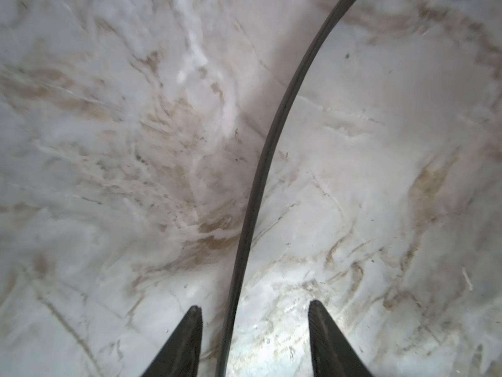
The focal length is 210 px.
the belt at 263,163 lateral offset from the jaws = Right by 0.4 inches.
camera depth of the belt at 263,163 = 5.4 inches.
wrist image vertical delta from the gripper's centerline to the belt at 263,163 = Up by 1.7 inches.
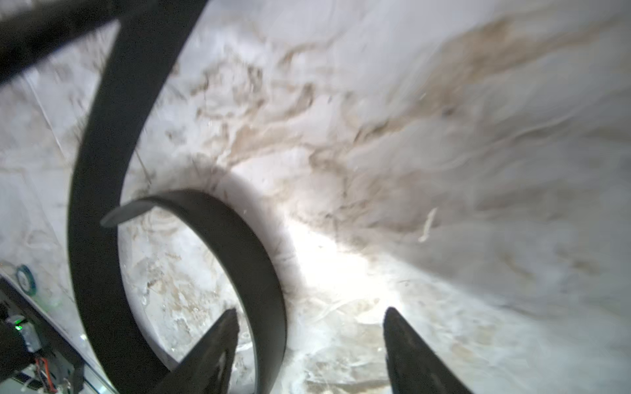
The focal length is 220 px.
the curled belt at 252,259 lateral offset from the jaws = Left by 1.5 inches.
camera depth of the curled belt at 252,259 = 5.4 inches.
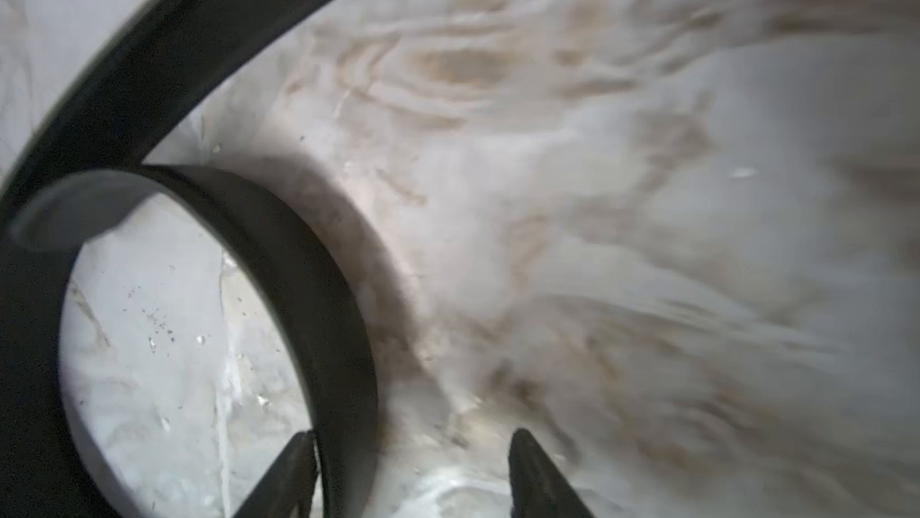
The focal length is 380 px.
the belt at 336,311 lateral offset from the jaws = Left by 1.0 inches.
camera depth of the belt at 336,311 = 4.6 inches.
